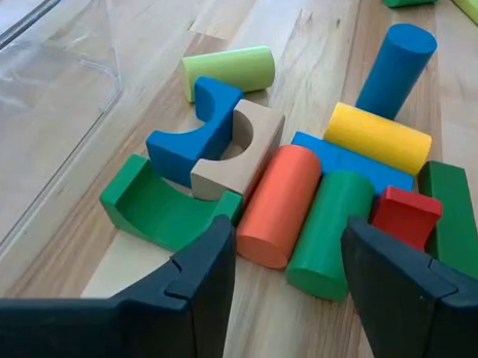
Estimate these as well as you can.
Operator: Horizontally in the image, which side of the blue cylinder at pixel (408, 48) is the gripper on?
Robot: left
Operator: Tell me, which is farther from the gripper's fingertips: the orange wooden cylinder at pixel (277, 209) or the yellow cylinder at pixel (375, 137)?
Robot: yellow cylinder
Operator: Which horizontal side of the green wooden cylinder at pixel (346, 189) does the robot's hand occupy in the photo?
Robot: left
Operator: Vertically in the image, from the blue cylinder at pixel (408, 48) to the orange wooden cylinder at pixel (277, 209): up or down?
Robot: down
Operator: With the blue cylinder at pixel (408, 48) as the fixed target, is the green wooden cylinder at pixel (346, 189) moved down or up in the image?
Robot: up
